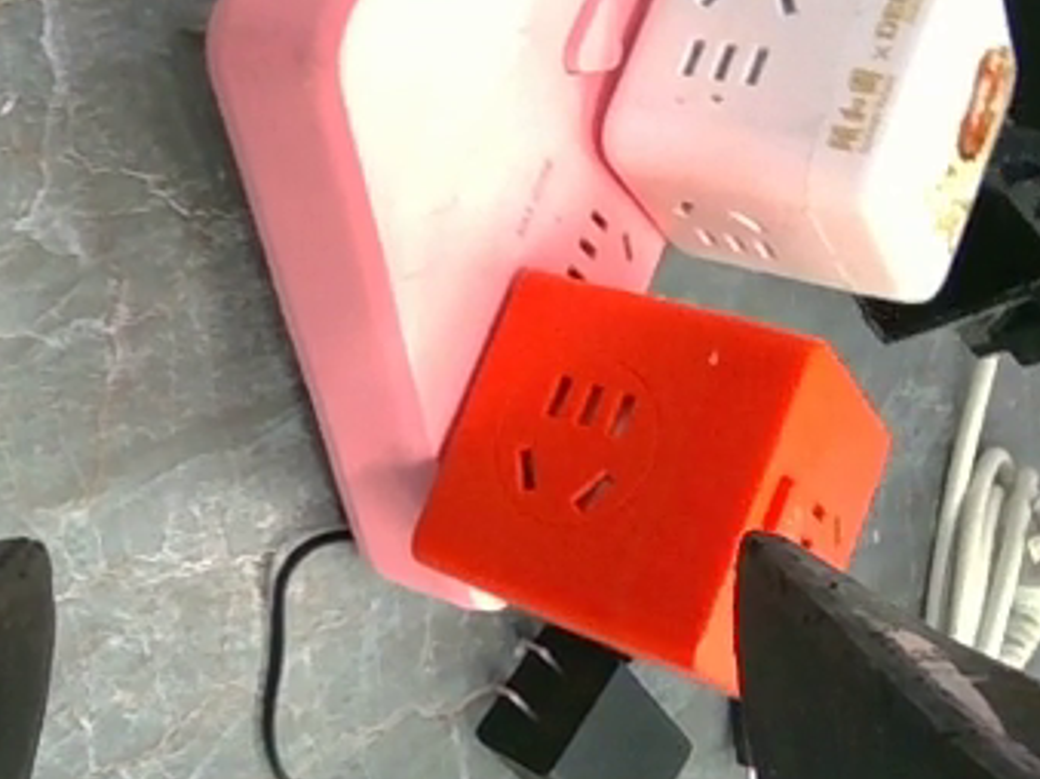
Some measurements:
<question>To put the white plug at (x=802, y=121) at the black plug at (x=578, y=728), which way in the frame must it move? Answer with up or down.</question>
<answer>Down.</answer>
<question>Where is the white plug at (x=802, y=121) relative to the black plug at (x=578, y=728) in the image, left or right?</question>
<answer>Right.</answer>
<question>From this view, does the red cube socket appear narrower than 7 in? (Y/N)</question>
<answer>Y.</answer>
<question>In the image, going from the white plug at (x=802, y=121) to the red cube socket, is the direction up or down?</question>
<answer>Down.</answer>
